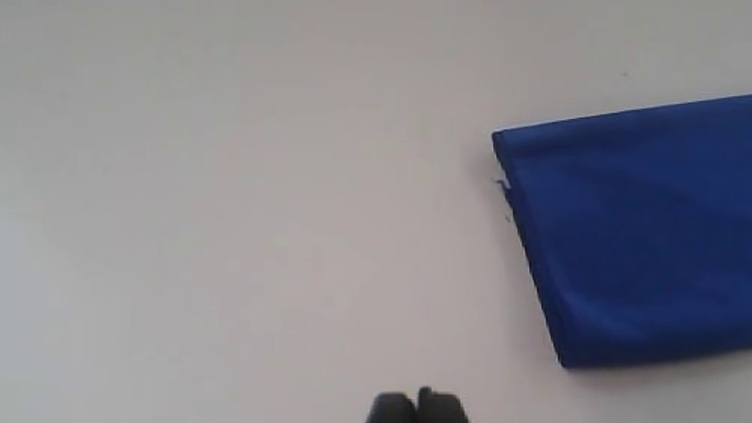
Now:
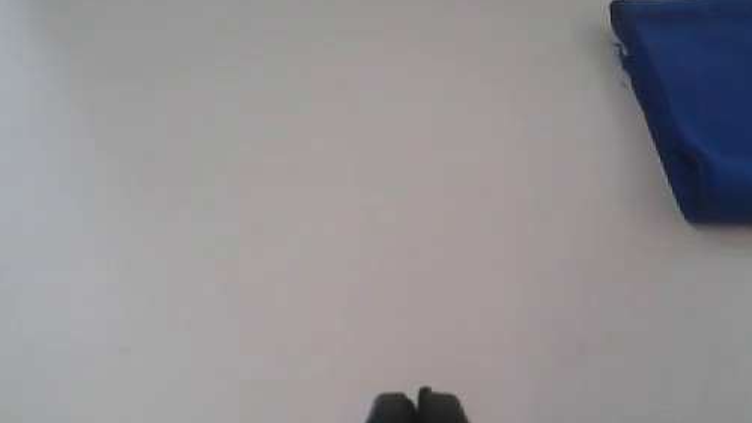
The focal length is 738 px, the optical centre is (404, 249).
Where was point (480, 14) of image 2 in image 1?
[379, 142]
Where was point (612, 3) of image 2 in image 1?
[493, 134]
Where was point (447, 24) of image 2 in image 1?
[351, 158]
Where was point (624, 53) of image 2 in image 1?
[507, 185]
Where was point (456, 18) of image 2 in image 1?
[359, 150]
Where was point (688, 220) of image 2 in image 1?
[562, 364]
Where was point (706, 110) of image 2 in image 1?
[571, 252]
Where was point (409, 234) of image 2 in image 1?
[341, 405]
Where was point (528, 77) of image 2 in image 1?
[426, 216]
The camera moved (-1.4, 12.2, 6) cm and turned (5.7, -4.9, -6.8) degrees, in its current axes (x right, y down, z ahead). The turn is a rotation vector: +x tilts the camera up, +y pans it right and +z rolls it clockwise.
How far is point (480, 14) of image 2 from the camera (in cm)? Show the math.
In image 1: (379, 142)
Lens distortion: small
Corrected for the turn = (379, 142) rotated by (-5.7, 4.9, 6.8) degrees = (450, 217)
Disparity in y = 217 − 14 = 203 px
Pixels from centre = 217 − 249 = -32 px
Depth = (focal length × move down − pixels from centre × move ahead) / disparity = (738 × 12.2 − (-32) × 6) / 203 = (9003.6 − (-192)) / 203 = 9195.6 / 203 = 45.3 cm
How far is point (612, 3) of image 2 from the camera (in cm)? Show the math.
In image 1: (493, 134)
Lens distortion: small
Corrected for the turn = (493, 134) rotated by (-5.7, 4.9, 6.8) degrees = (565, 222)
Disparity in y = 222 − 3 = 219 px
Pixels from centre = 222 − 249 = -27 px
Depth = (focal length × move down − pixels from centre × move ahead) / disparity = (738 × 12.2 − (-27) × 6) / 219 = (9003.6 − (-162)) / 219 = 9165.6 / 219 = 41.9 cm
